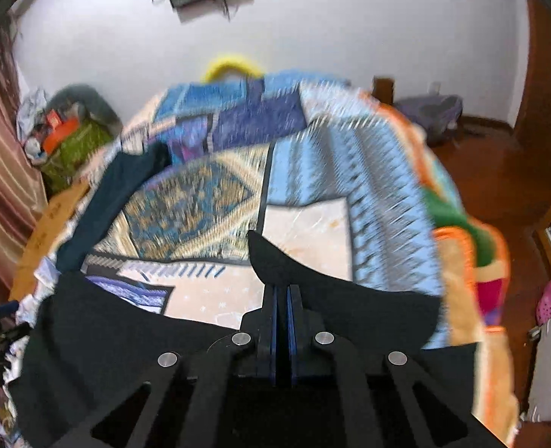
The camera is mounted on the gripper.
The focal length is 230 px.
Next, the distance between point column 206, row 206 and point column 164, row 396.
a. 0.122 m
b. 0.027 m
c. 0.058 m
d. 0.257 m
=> d
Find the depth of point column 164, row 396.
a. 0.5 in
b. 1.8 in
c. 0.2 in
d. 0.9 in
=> b
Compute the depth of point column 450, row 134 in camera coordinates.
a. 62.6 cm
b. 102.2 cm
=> b
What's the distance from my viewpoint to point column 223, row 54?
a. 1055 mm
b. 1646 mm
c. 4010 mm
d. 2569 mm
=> a
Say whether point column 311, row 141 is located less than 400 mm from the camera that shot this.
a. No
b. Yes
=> b
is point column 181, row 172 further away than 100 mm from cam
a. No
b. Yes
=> b
